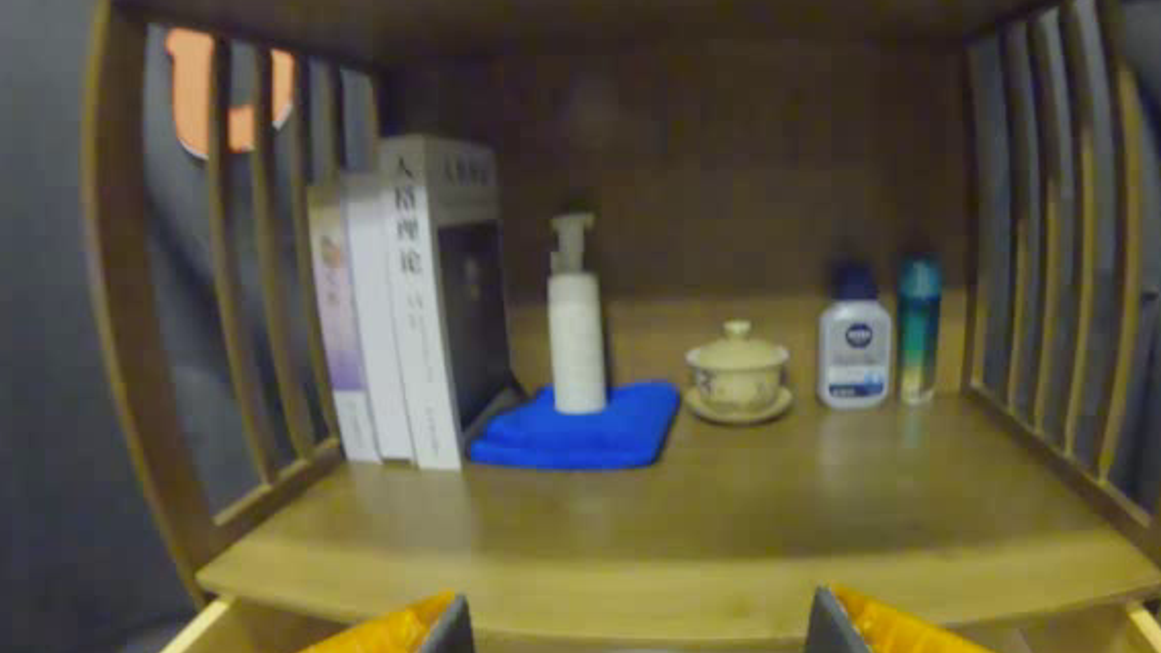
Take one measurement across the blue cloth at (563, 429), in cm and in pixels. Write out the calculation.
Real size ≈ 14.8 cm
Opposite edges: (481, 434), (671, 423)
Size in pixels = √((671 − 481)² + (434 − 423)²) = 190 px
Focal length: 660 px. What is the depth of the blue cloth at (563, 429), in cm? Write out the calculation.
Depth = focal length × real size ÷ size in pixels = 660 × 14.8 ÷ 190 = 51.4 cm
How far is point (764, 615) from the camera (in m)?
0.284
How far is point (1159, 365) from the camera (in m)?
0.755
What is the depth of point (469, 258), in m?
0.511
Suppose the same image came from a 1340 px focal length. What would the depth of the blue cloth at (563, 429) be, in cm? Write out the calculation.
Depth = focal length × real size ÷ size in pixels = 1340 × 14.8 ÷ 190 = 104.4 cm
